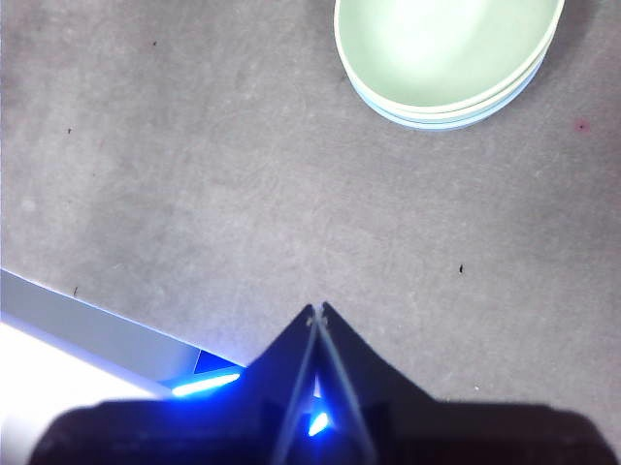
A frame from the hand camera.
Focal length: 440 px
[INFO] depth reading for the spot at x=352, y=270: 35.2 centimetres
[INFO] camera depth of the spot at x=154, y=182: 40.6 centimetres
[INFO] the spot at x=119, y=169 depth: 41.7 centimetres
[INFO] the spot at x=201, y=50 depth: 40.5 centimetres
